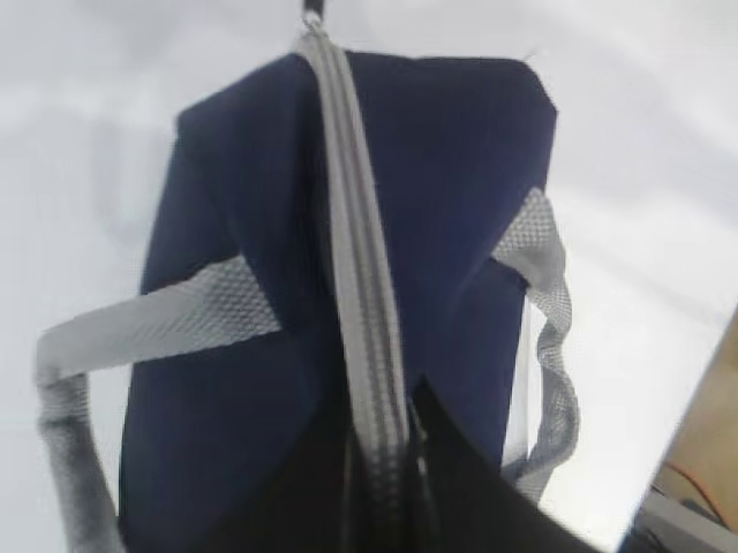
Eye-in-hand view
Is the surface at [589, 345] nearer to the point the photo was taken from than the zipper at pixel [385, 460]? No.
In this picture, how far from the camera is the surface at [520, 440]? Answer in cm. 36.4
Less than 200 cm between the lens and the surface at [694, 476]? Yes.
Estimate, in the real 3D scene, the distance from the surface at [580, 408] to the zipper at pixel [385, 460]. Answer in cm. 32.1
